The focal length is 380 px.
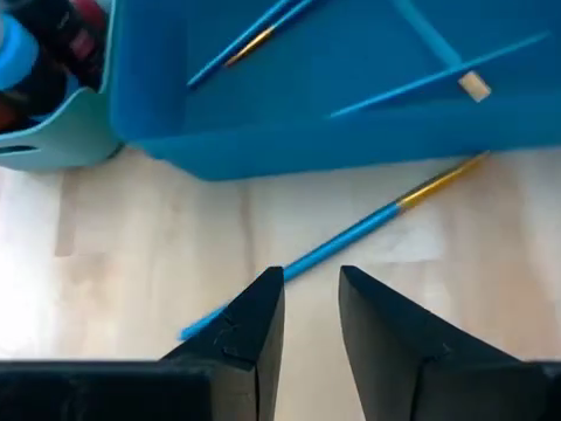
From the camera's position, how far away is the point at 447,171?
0.661 feet

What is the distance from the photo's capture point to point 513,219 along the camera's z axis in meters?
0.191

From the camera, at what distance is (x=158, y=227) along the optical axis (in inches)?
8.60

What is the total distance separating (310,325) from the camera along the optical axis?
191 millimetres

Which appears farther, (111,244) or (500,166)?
(111,244)

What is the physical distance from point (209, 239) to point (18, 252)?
122 mm

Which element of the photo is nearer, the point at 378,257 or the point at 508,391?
the point at 508,391

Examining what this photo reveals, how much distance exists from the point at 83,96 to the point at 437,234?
0.194 meters

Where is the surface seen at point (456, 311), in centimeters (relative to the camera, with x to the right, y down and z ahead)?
(8.5, 4.9, 18.3)

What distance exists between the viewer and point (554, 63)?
20.7cm

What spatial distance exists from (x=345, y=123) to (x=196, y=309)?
0.123 m

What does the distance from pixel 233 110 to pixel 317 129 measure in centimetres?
8.8

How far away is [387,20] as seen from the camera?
0.232 meters

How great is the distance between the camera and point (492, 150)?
0.198m

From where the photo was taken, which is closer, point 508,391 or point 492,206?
point 508,391

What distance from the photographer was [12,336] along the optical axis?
21.3cm

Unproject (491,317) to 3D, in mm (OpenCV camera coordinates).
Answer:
(101, 51, 180)

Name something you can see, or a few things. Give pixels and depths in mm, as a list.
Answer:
- thin blue brush (369,222): 197 mm
